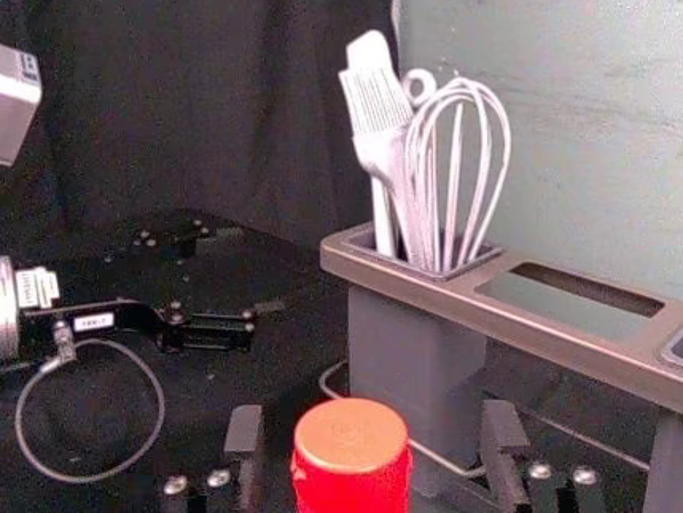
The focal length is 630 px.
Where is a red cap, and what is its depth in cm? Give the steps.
Position in the image: (351, 458)
Endpoints: (293, 471), (409, 471)
Size in the image = 409 − 293 = 116 px
Actual size ≈ 2.9 cm
Depth = focal length × actual size / size in the image = 630 × 2.9 / 116 = 15.8 cm
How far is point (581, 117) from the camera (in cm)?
77.7
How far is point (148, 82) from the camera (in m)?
0.81
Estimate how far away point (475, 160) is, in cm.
89.4
